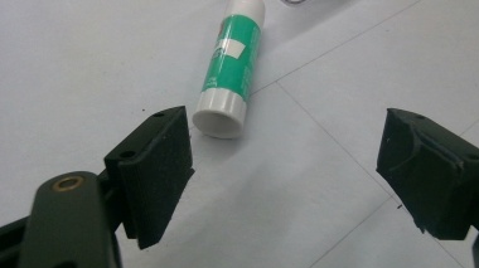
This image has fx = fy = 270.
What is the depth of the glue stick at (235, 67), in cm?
13.8
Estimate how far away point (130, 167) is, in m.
0.071
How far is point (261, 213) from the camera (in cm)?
12.8
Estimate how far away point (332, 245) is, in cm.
12.1
